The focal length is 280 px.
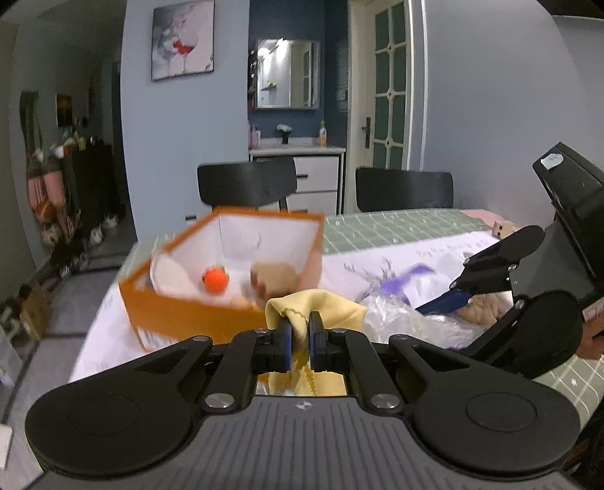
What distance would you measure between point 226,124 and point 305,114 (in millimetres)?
918

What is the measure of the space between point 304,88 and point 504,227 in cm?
222.6

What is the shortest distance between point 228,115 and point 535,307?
6.563 feet

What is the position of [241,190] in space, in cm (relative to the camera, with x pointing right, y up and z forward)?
(-25.2, 24.9, 109.7)

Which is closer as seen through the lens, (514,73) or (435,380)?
(435,380)

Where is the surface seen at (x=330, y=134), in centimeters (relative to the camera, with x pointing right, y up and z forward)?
(23.4, 105.0, 236.9)

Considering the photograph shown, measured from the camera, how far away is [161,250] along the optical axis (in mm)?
363

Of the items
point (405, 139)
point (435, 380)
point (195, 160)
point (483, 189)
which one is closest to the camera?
point (435, 380)

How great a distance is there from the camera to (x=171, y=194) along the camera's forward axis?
73.26 inches

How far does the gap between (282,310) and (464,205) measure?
50.46 inches

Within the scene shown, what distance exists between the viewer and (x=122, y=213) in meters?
3.050

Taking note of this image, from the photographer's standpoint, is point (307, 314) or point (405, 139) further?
point (405, 139)

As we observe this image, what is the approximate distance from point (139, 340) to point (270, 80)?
2.459m

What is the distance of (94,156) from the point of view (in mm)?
2434

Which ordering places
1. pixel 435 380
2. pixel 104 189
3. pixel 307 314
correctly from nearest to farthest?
pixel 435 380, pixel 307 314, pixel 104 189

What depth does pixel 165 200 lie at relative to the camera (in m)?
1.868

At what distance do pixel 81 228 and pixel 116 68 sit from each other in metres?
2.323

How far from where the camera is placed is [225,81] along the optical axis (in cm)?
162.3

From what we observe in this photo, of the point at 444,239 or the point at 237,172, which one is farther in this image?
the point at 237,172

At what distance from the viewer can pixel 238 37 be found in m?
1.489

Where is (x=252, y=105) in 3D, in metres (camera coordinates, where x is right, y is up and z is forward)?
(-0.446, 1.263, 2.170)

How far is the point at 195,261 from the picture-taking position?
18.24 inches

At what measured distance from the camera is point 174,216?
6.381 feet
